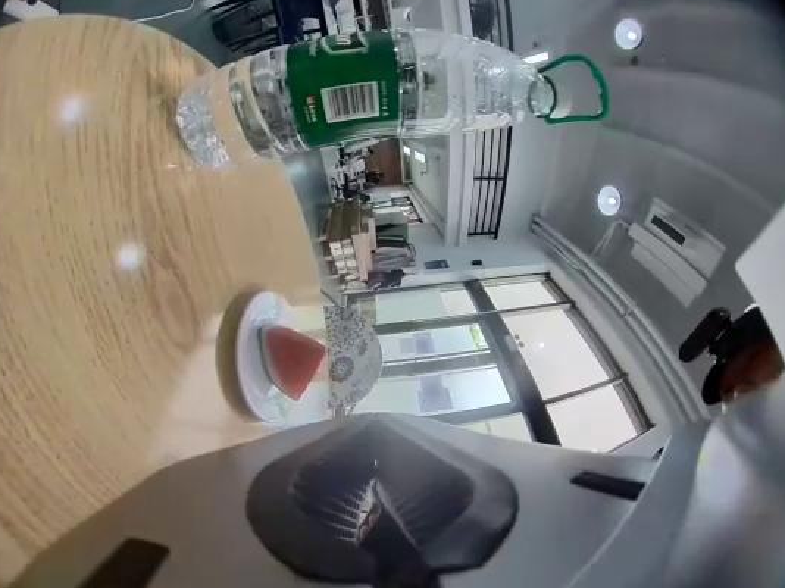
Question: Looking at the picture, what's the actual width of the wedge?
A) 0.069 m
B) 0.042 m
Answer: A

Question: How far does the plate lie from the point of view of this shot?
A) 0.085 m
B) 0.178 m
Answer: B

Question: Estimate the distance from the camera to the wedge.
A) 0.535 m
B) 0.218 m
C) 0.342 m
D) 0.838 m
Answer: B

